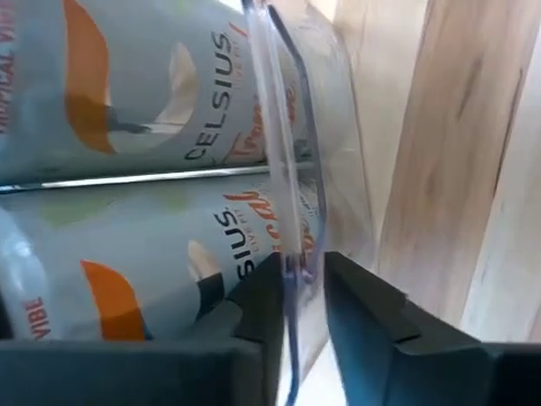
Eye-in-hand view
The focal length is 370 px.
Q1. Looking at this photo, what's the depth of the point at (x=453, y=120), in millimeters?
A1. Roughly 159 mm from the viewpoint.

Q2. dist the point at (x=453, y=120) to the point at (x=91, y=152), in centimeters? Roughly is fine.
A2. About 15 cm apart.

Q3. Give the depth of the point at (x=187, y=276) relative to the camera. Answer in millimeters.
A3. About 85 mm.

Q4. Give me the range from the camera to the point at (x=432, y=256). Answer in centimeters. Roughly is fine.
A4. Depth: 17 cm.

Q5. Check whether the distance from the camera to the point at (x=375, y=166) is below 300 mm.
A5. yes

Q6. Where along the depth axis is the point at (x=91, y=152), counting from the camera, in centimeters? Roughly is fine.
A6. The camera is 9 cm from the point at (x=91, y=152).

